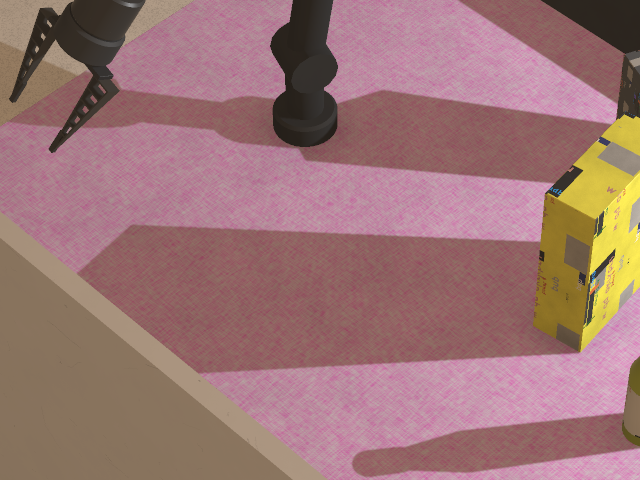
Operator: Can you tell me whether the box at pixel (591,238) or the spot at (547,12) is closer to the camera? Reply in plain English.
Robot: Of the box at pixel (591,238) and the spot at (547,12), the shallower in depth is the box at pixel (591,238).
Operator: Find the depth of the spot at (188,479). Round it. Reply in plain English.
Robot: The estimated depth of the spot at (188,479) from the camera is 7 ft.
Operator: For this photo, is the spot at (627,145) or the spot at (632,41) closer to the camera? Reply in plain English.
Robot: From the camera's viewpoint, the closer of the spot at (627,145) and the spot at (632,41) is the spot at (627,145).
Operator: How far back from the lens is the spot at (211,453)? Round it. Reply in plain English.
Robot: The range from the camera to the spot at (211,453) is 6 ft.
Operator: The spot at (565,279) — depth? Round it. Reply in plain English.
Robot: The z-distance from the camera to the spot at (565,279) is 9 ft.
